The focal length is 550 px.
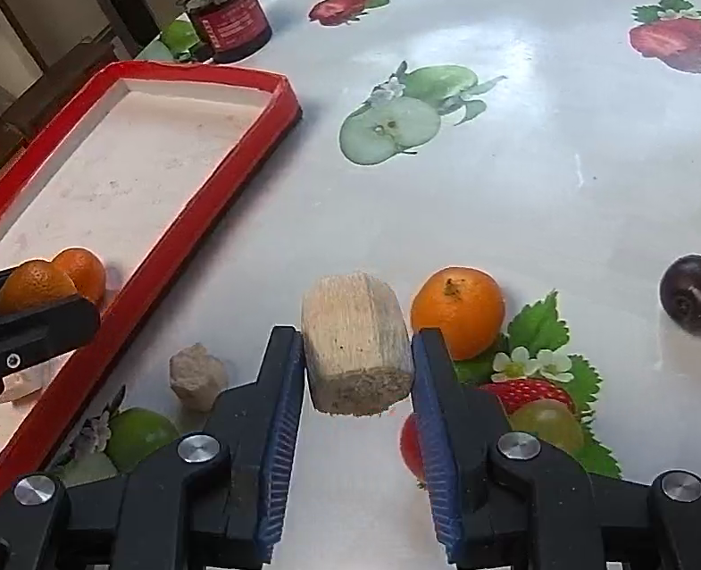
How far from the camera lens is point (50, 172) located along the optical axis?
0.385m

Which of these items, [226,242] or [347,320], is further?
[226,242]

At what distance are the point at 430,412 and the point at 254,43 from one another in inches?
15.29

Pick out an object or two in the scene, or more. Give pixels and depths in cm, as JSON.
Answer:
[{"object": "beige cork-like chunk", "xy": [357, 343], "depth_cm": 12.0}, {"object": "dark plum", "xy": [694, 291], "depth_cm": 16.6}, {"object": "green grape", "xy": [549, 423], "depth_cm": 16.2}]

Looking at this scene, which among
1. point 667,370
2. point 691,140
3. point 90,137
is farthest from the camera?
point 90,137

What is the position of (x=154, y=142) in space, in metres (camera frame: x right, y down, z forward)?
(-0.140, -0.098, 0.363)

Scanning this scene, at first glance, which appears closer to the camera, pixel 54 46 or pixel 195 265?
pixel 195 265

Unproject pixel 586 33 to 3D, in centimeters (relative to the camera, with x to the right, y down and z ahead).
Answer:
(14.7, -15.1, 29.2)

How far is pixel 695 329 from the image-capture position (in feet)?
0.559

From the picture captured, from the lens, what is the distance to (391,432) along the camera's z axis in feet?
0.658

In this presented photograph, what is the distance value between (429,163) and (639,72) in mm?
133

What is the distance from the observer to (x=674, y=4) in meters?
0.282

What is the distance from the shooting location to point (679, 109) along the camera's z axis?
0.236 meters

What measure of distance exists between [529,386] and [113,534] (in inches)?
6.21

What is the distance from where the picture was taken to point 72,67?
4.654 ft

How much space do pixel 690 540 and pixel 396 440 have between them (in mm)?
143

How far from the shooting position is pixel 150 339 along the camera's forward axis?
0.874 feet

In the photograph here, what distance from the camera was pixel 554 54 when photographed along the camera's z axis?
291 millimetres
